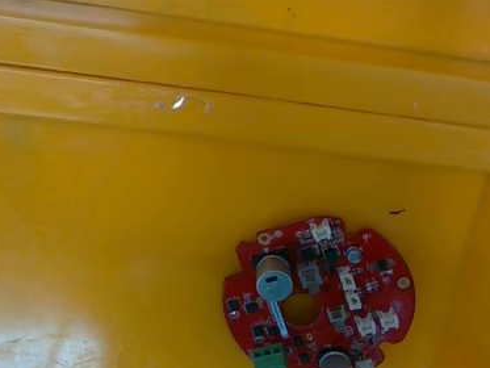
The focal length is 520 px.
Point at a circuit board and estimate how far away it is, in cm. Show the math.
Location: (361, 292)
Endpoints: (223, 307), (414, 290)
Apparent span = √((414 - 223)² + (307 - 290)²) = 192 px
Real span ≈ 9.1 cm
Depth = focal length · real span / apparent span = 520 · 9.1 / 192 = 24.6 cm
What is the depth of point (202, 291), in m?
0.255
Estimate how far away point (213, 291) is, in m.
0.255
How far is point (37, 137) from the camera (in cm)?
22.9
